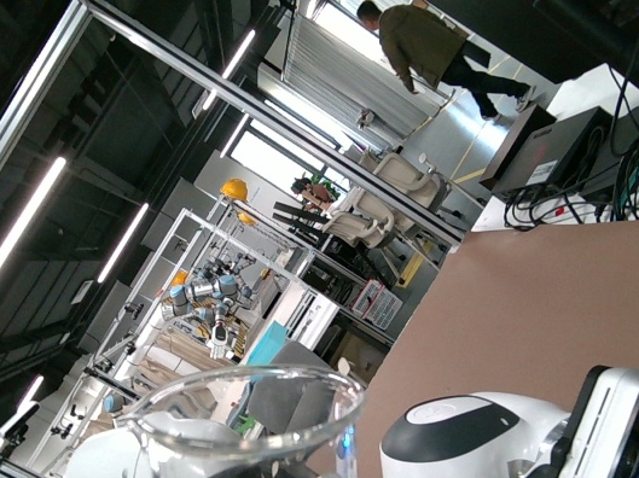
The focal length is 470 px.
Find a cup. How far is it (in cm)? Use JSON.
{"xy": [249, 446], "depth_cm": 9.5}
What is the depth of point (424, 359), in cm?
109.6
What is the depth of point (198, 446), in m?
0.094
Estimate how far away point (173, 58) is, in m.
1.138
